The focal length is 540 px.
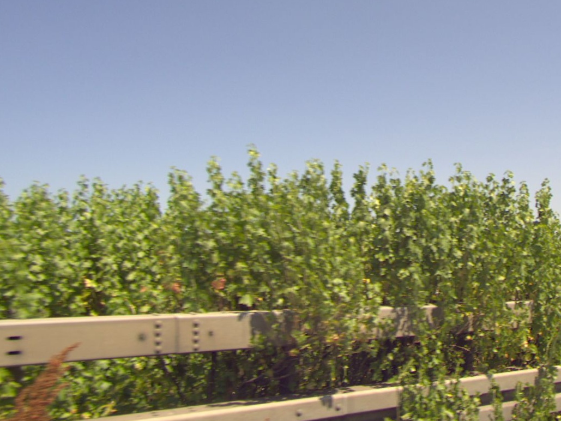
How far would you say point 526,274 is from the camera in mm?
3264

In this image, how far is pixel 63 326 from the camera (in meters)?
2.49

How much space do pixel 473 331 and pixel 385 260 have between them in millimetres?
738

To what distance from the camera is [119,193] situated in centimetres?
452

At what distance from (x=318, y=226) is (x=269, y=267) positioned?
440 millimetres

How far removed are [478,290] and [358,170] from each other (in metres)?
1.01

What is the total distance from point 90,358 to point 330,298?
111 cm

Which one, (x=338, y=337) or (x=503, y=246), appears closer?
(x=338, y=337)

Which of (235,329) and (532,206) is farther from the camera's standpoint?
(532,206)

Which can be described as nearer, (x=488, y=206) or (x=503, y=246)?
(x=503, y=246)

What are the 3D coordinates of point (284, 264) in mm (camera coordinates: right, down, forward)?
(26, 259, 2680)

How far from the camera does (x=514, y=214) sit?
10.7ft

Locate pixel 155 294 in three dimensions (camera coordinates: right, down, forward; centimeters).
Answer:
(-76, 51, 348)

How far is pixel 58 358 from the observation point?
2456 millimetres

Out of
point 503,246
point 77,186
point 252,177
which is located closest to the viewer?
point 252,177

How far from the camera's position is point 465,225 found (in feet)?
10.0

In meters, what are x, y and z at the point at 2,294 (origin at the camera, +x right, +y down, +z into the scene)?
(-1.33, 0.40, 2.84)

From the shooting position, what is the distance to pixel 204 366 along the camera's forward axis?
289 cm

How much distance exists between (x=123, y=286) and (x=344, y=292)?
1528mm

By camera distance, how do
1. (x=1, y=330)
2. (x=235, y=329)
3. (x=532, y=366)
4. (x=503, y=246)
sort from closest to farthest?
(x=1, y=330) → (x=235, y=329) → (x=503, y=246) → (x=532, y=366)

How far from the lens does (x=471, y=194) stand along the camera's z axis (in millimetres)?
3651

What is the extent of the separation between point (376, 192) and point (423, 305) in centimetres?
73

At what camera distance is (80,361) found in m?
2.51
